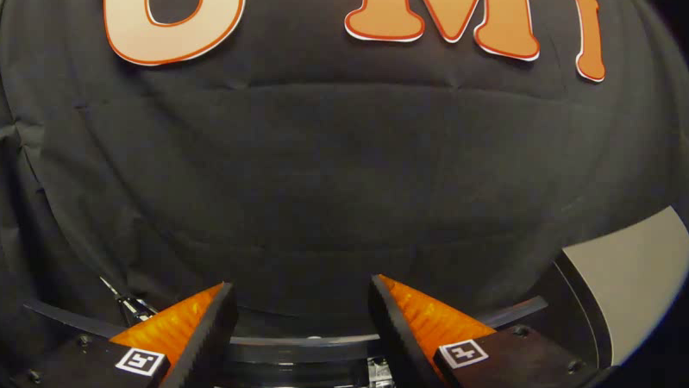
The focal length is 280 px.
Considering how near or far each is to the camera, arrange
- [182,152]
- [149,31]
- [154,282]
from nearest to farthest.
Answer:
1. [149,31]
2. [182,152]
3. [154,282]

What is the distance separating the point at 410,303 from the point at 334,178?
0.38 meters

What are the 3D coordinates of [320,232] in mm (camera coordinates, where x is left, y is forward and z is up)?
(48, 568, -91)

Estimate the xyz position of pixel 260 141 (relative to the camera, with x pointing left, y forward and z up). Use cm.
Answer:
(13.9, 44.2, 10.0)

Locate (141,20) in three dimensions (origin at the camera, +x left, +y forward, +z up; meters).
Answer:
(0.327, 0.276, 0.334)

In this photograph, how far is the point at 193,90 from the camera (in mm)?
376

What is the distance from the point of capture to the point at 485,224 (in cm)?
59.5

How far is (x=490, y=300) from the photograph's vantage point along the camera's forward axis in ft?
2.68

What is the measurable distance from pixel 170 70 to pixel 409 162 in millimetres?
455

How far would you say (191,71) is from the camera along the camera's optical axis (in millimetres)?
354

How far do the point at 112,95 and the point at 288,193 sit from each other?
1.387 feet

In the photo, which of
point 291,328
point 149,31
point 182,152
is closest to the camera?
point 149,31

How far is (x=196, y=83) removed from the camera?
36.8 centimetres

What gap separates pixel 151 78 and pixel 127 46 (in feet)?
0.30

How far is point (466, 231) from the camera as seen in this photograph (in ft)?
1.97

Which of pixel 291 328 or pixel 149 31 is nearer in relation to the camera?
pixel 149 31

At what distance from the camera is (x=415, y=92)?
1.342 feet

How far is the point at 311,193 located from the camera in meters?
0.51

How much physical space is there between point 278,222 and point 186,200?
0.20 m

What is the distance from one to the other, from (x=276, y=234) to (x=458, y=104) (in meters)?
0.46

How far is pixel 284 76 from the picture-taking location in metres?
0.38

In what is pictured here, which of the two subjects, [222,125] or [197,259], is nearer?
[222,125]
